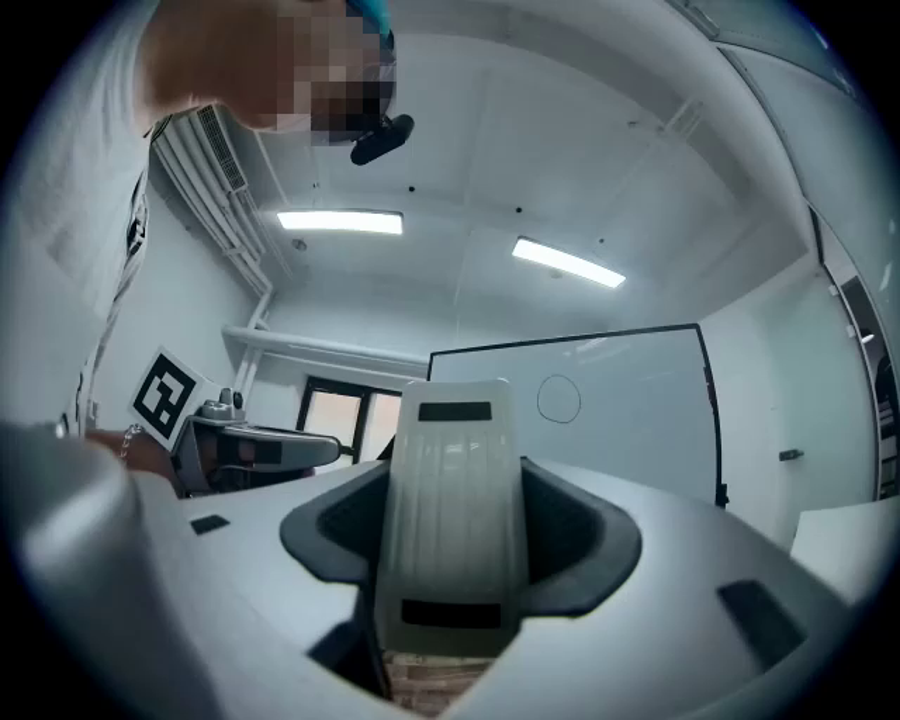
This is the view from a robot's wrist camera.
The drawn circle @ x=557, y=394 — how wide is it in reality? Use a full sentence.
The width across the drawn circle @ x=557, y=394 works out to 15.1 centimeters.
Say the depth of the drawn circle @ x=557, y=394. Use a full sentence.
The drawn circle @ x=557, y=394 has a depth from the camera of 71.7 centimeters.
